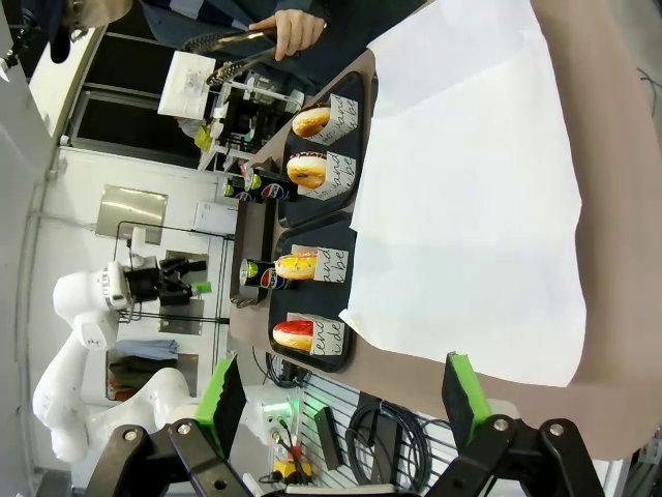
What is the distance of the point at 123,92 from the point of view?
3375 mm

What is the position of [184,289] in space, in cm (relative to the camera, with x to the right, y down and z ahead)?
(-26.2, 5.4, 67.0)

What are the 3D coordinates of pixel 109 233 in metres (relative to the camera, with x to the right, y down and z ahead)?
(-2.132, -0.264, 3.303)

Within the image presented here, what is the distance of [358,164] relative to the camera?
56.7 cm

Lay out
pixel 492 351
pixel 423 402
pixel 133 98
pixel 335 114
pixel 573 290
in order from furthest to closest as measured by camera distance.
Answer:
pixel 133 98, pixel 335 114, pixel 423 402, pixel 492 351, pixel 573 290

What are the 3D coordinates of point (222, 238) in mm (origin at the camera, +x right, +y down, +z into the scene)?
(-1053, -222, 3777)

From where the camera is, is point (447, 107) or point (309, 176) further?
point (309, 176)

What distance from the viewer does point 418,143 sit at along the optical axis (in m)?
0.43

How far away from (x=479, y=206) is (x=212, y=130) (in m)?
2.11

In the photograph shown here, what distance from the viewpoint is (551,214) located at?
0.910 feet

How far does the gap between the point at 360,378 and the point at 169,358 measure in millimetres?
3473

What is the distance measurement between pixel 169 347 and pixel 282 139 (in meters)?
3.27

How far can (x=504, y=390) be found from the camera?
0.32 metres

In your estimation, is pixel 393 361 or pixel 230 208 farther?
pixel 230 208

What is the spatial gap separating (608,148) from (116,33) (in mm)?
4716

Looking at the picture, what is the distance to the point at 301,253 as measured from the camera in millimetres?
601

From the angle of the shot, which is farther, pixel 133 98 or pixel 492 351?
pixel 133 98

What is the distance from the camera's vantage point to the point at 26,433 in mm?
2600

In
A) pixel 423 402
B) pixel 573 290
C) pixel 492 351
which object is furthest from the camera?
pixel 423 402

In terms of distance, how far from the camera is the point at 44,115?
270.8cm

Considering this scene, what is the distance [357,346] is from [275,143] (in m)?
0.54

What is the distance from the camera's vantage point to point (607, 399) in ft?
0.76

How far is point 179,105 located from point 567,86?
7.569 ft
